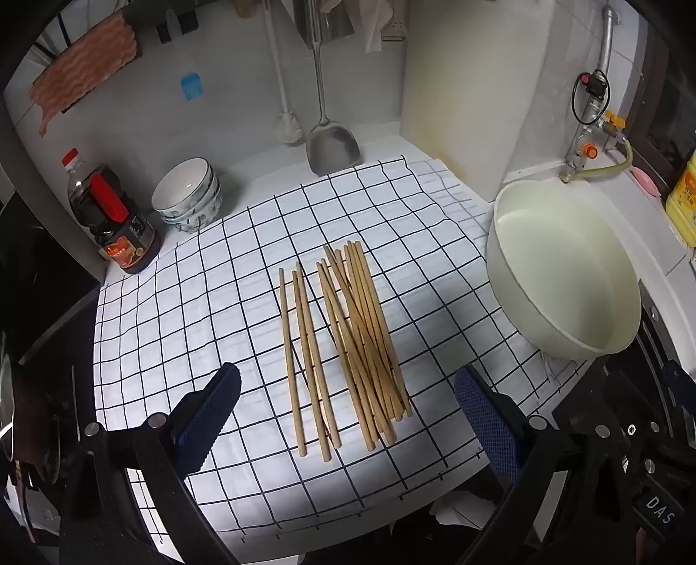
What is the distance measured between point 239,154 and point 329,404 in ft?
1.475

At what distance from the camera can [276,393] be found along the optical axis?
0.905ft

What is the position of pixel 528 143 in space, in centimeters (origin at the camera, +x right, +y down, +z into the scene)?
(32.4, -26.4, 34.2)

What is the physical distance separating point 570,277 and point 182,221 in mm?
607

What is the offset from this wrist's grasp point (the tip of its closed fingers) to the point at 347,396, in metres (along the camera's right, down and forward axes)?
(0.000, 0.079, 0.141)

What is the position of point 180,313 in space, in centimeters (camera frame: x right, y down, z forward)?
(-24.3, 3.4, 33.2)

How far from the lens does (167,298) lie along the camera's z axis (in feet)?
1.123

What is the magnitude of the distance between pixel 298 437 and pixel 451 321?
0.221 meters

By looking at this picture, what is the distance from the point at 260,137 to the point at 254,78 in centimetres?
12.0

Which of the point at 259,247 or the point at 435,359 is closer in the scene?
the point at 435,359

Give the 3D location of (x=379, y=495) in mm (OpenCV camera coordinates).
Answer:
(32, 208, 211)

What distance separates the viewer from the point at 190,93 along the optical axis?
0.808ft

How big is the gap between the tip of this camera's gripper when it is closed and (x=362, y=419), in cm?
16.1

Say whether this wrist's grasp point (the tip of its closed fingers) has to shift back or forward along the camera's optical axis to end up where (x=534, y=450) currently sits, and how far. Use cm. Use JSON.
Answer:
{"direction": "back", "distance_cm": 7.9}

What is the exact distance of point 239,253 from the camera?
0.375 m

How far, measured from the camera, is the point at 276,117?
399 mm

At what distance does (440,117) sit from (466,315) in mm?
365

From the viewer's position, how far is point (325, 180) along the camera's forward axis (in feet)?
1.362

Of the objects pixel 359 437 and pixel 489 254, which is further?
pixel 489 254

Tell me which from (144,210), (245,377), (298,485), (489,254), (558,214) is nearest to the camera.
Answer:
(298,485)

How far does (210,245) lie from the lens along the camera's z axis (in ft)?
1.232

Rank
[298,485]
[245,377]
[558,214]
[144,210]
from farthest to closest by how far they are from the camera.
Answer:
[144,210] > [558,214] > [245,377] > [298,485]

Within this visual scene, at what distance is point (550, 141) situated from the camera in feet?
1.192

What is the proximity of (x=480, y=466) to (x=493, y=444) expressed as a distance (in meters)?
0.225

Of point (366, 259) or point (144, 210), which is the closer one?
point (366, 259)

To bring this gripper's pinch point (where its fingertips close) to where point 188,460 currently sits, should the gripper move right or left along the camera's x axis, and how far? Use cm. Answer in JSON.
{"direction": "left", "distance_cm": 4.9}

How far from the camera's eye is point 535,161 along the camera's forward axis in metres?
0.399
